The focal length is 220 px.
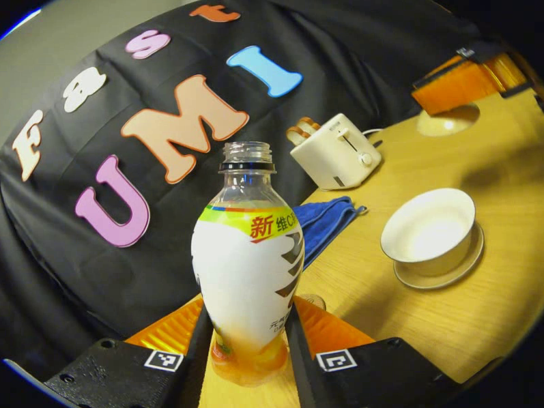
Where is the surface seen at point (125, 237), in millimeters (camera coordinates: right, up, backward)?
(-489, -130, -606)

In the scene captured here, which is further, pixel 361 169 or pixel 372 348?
pixel 361 169

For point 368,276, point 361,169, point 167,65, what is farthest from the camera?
point 167,65

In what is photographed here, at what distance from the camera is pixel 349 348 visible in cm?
6.8

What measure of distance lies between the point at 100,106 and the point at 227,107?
527mm

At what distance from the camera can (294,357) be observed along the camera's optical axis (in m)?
0.08

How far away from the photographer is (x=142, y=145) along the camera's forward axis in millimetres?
626

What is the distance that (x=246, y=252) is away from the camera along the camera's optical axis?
8.9 cm

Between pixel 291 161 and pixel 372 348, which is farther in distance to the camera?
pixel 291 161

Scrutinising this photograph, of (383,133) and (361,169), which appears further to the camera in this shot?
(383,133)

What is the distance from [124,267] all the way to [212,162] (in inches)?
20.33

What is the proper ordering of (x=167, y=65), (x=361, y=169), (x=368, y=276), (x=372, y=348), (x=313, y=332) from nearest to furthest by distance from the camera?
(x=372, y=348)
(x=313, y=332)
(x=368, y=276)
(x=361, y=169)
(x=167, y=65)

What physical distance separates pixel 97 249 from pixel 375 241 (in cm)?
80.6

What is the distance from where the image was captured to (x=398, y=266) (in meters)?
0.19

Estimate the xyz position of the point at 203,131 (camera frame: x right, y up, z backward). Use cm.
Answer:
(-23.0, 28.4, -68.2)

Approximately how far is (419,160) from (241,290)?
0.44m

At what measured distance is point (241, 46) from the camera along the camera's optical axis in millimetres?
681

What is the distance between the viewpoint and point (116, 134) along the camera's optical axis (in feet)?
1.96

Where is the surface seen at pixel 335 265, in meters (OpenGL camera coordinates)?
(0.092, -0.098, -0.293)

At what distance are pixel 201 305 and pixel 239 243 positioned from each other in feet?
0.22

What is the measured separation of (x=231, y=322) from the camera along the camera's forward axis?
0.10m

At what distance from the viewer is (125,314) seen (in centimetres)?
54.7

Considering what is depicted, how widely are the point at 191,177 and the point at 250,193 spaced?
0.64 m
